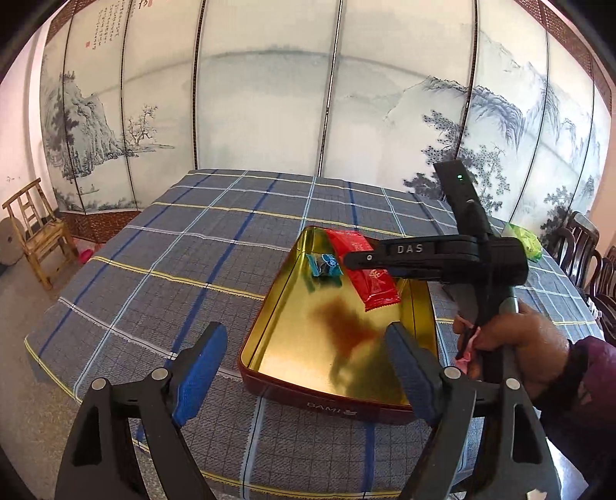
(1) For this image, determine the depth of the spot at [356, 403].
A. 91 mm
B. 53 mm
C. 155 mm
Solution: C
(2) What's the distance to the spot at [332, 439] from the camera position?
A. 76 mm
B. 167 mm
Solution: B
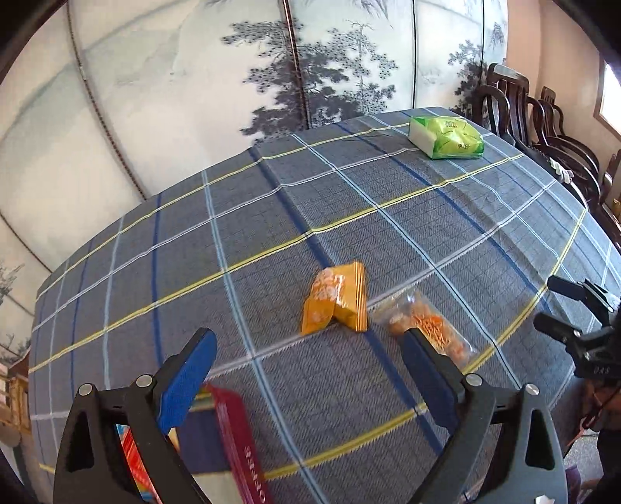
(3) For this image, determine the depth of the spot at [255, 359].
A. 205 mm
B. 316 mm
C. 133 mm
D. 488 mm
Solution: A
(4) What's the distance to the spot at [307, 344] from the camera position?
A. 208 mm
B. 412 mm
C. 815 mm
D. 1613 mm
Solution: A
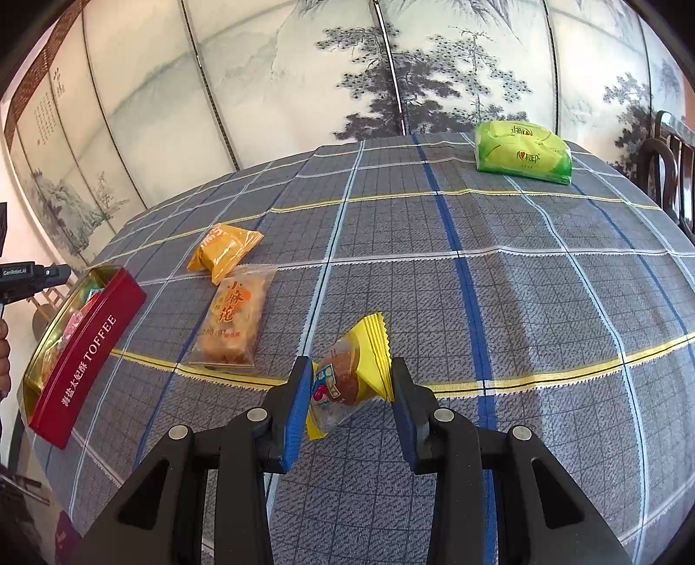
(5) For this image, determine the depth of the spot at [349, 253].
A. 222 mm
B. 113 mm
C. 855 mm
D. 436 mm
Solution: A
(6) What's the distance to the spot at [225, 435] from the camera position?
A. 65 mm
B. 138 mm
C. 31 mm
D. 15 mm
Solution: A
